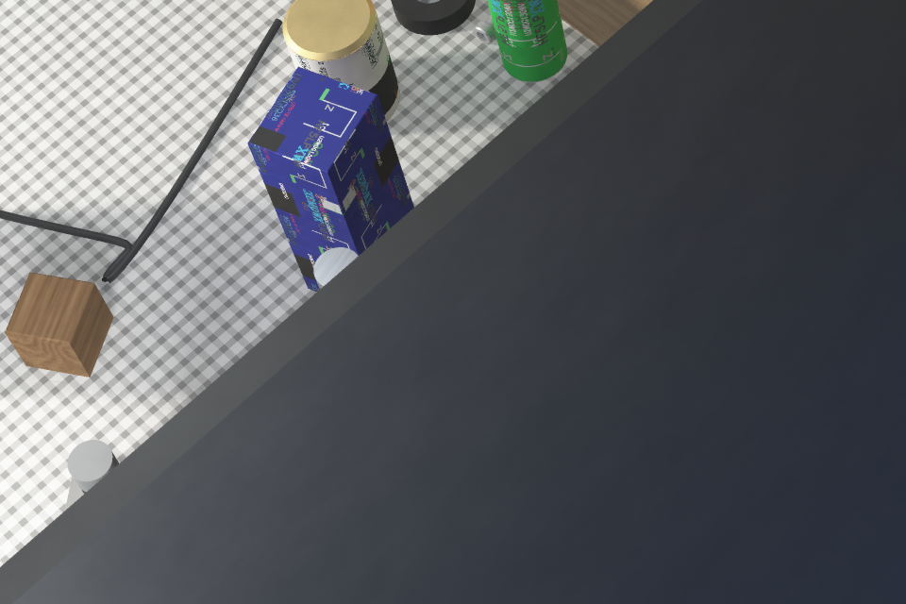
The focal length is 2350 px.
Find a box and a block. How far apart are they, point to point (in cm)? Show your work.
Box: pixel (329, 168), depth ≈ 163.0 cm
Block: pixel (59, 324), depth ≈ 177.7 cm
Gap across the image ≈ 23.9 cm
Depth gap = 177.7 − 163.0 = 14.7 cm
Distance = √(gap across the image² + depth gap²) = √(23.9² + 14.7²) = 28.1 cm
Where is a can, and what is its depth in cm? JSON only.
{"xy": [343, 45], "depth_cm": 179.9}
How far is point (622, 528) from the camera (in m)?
1.59
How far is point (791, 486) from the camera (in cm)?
177.4
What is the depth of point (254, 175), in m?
1.89
